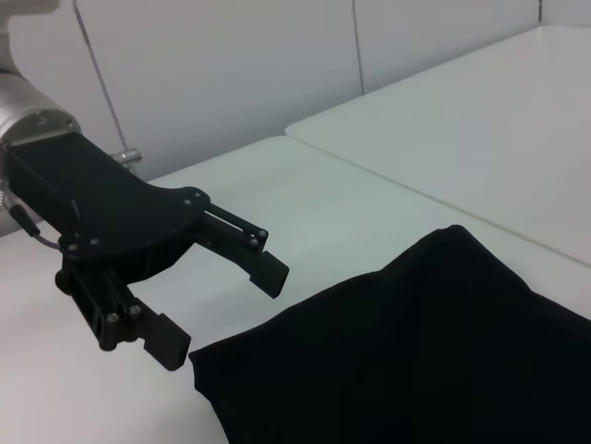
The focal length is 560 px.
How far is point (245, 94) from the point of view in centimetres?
84.5

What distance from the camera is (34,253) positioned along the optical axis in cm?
63.2

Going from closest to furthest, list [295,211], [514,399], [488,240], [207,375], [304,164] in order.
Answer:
1. [514,399]
2. [207,375]
3. [488,240]
4. [295,211]
5. [304,164]

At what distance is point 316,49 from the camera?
34.01 inches

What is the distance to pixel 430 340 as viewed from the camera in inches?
15.35

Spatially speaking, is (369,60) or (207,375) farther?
(369,60)

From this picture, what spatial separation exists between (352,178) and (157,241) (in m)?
0.38

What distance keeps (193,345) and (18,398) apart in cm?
13.6

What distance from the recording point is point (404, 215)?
21.53 inches

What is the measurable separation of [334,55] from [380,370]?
0.62 m

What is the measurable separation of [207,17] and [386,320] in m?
0.54

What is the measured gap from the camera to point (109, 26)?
728 mm

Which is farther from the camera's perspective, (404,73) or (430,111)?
(404,73)

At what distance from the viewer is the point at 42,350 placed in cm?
47.4

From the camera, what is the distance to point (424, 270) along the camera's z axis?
1.494ft

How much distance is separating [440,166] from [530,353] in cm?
30.6

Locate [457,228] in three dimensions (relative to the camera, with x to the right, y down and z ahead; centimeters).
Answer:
(13.8, 0.4, 49.4)

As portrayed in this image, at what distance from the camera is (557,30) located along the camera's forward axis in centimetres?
98.2

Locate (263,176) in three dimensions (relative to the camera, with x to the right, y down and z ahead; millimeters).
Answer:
(-47, -60, 701)

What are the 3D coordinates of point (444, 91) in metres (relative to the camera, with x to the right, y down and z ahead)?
(0.215, -0.199, 0.841)

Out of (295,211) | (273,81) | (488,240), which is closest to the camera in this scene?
(488,240)

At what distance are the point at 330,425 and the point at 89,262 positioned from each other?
17.5cm

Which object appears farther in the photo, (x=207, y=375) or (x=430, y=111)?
(x=430, y=111)
